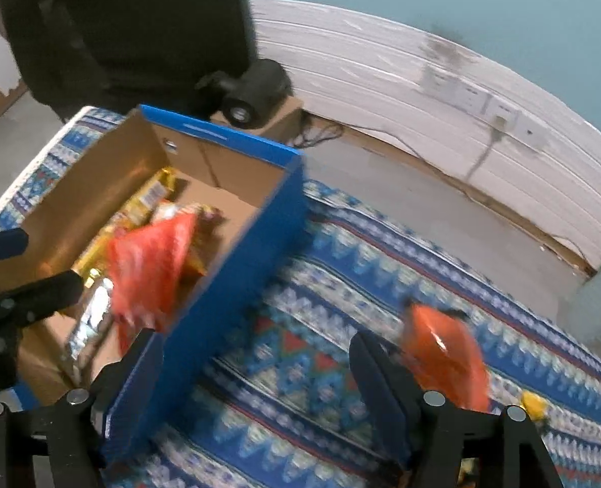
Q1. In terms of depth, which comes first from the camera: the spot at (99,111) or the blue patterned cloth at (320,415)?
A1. the blue patterned cloth at (320,415)

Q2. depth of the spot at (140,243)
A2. 10.8 inches

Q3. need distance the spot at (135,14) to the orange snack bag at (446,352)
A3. 29.4 inches

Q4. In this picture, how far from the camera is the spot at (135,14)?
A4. 17.6 inches

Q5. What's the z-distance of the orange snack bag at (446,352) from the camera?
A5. 8.5 inches

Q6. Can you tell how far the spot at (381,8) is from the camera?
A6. 21.7 inches

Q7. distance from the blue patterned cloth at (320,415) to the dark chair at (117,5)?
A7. 29.0 inches

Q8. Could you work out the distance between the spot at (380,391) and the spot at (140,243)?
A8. 10.4 inches

